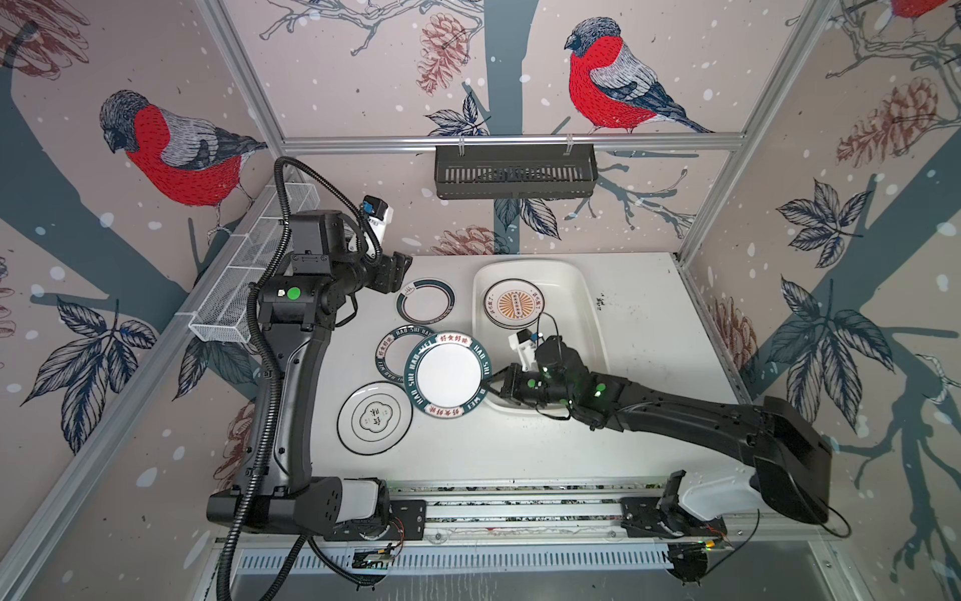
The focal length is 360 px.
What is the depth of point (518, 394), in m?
0.672
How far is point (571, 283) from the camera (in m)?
1.110
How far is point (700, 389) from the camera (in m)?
0.930
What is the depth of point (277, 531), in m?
0.422
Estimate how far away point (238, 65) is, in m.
0.788
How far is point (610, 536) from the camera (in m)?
0.731
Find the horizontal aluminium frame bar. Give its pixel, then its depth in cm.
(355, 145), 90.1 cm
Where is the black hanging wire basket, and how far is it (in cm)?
(464, 172), 95.8 cm
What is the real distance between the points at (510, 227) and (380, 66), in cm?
56.9
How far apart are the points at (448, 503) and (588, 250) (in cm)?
87.1
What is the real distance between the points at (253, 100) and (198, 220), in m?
0.333
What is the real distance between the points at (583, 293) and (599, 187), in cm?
32.4
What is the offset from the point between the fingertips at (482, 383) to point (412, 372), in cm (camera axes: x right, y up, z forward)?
-14.6, 2.2, 0.3
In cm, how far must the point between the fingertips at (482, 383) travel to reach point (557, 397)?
17.5
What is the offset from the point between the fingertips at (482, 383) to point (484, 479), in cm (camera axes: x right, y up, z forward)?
0.2, -23.0, 6.0
